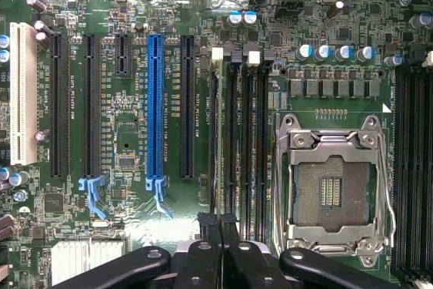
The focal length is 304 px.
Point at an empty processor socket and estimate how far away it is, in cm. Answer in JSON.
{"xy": [332, 186], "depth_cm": 20.0}
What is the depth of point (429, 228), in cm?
20.3
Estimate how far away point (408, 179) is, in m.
0.204
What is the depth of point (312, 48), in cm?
20.1
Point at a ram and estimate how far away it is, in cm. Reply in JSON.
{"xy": [221, 140], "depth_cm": 19.4}
